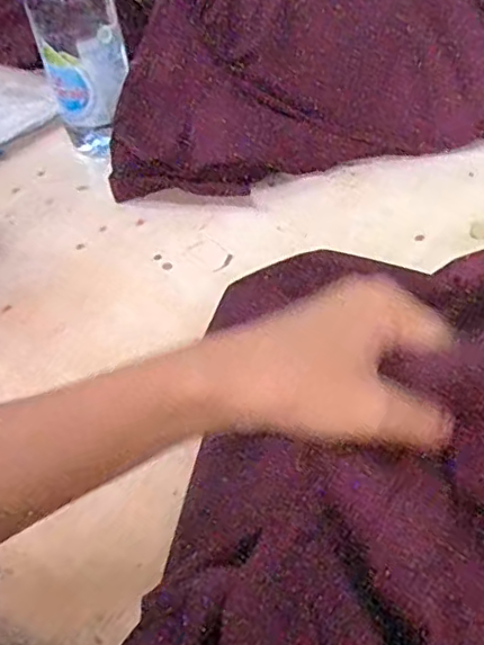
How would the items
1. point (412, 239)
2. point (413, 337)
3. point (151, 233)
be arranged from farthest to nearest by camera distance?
point (151, 233), point (412, 239), point (413, 337)

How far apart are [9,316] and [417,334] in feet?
1.271

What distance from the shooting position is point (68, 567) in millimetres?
398

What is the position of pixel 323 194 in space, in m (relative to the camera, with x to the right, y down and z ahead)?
(0.078, -0.123, 0.610)

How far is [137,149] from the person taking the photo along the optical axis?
0.639m

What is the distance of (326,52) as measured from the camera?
629 millimetres

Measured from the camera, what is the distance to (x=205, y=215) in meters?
0.619

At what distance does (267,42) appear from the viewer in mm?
617

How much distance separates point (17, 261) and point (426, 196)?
1.229 feet

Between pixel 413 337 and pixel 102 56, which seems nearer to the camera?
pixel 413 337

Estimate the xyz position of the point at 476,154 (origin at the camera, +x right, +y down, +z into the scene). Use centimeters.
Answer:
(23.9, -17.1, 63.4)

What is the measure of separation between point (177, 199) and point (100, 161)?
0.380 ft

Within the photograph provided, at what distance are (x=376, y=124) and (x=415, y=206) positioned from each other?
124mm

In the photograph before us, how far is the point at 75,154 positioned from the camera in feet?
2.348

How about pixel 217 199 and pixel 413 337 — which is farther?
pixel 217 199

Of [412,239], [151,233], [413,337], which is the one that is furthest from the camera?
[151,233]

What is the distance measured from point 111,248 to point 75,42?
0.233 meters

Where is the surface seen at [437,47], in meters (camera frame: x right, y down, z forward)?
(0.208, -0.293, 0.657)

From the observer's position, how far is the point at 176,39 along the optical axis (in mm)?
614

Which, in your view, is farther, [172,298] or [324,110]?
[324,110]

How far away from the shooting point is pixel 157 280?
0.562 metres

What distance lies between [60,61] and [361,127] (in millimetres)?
320

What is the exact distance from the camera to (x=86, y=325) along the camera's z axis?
1.753ft
